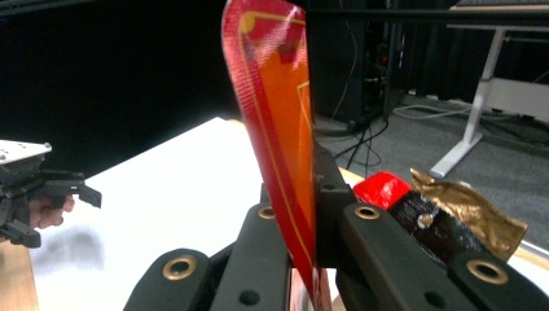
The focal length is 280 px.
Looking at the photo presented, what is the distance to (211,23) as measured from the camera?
1404mm

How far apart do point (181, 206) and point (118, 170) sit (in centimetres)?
24.3

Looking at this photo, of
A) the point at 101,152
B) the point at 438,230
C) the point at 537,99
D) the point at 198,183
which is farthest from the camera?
the point at 537,99

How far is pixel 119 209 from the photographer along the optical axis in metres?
0.549

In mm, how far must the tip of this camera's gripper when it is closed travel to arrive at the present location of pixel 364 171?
1502

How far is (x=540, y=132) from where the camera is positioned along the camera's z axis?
5.206 ft

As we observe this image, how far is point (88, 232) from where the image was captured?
1.663 ft

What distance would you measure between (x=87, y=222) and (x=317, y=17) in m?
1.174

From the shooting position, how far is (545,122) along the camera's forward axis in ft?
5.437

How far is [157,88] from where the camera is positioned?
1.275 m

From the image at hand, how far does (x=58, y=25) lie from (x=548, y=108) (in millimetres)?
1990

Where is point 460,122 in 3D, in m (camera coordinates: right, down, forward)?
(1.196, -0.209, 1.794)

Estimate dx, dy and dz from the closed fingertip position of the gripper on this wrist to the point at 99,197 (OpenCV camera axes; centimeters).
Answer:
(-27.1, 5.7, 30.7)

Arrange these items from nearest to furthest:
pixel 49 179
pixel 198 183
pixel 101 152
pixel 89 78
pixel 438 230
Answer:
pixel 438 230 → pixel 49 179 → pixel 198 183 → pixel 89 78 → pixel 101 152

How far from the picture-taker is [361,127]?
6.138 feet

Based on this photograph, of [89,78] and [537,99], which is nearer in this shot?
[89,78]

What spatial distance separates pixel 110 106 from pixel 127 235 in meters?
0.826

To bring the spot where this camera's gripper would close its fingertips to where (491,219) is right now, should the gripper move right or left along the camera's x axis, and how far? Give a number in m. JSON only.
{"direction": "right", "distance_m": 0.158}

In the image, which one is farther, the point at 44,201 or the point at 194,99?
the point at 194,99

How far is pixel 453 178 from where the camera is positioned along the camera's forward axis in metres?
1.401

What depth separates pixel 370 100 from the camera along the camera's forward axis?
1822 millimetres

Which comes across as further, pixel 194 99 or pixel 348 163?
pixel 348 163

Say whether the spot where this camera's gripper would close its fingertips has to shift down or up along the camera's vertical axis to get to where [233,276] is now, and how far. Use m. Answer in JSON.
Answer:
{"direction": "down", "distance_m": 0.017}

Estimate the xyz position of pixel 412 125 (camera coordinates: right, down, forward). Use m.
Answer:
(0.910, -0.197, 1.842)

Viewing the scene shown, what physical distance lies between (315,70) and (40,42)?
125.6cm

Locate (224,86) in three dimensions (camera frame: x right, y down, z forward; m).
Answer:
(-0.280, -0.392, 1.603)

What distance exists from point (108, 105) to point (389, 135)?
154.3 centimetres
